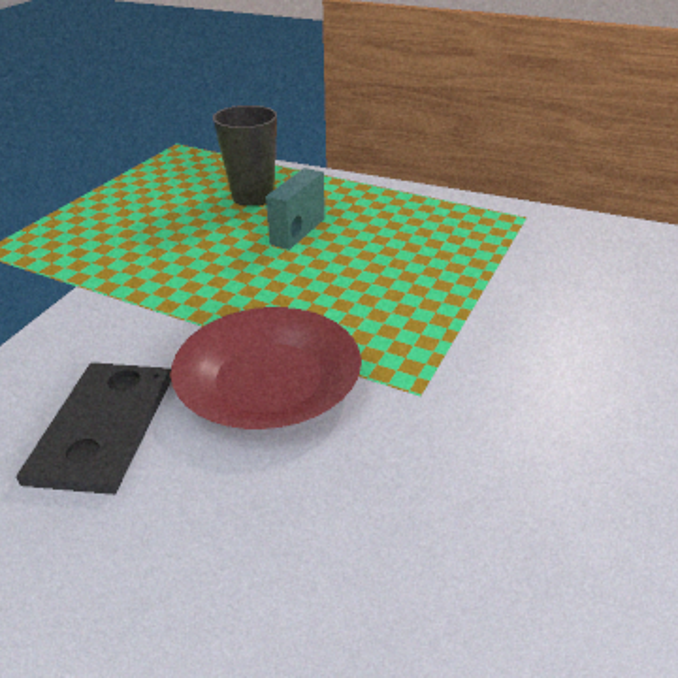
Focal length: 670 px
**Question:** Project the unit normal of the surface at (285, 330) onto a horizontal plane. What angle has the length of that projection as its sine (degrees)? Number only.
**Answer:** 27

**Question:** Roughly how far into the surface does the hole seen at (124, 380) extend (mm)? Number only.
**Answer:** 8

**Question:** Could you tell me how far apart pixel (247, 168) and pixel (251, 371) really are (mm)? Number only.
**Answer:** 328

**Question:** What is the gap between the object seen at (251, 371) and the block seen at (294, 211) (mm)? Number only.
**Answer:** 143

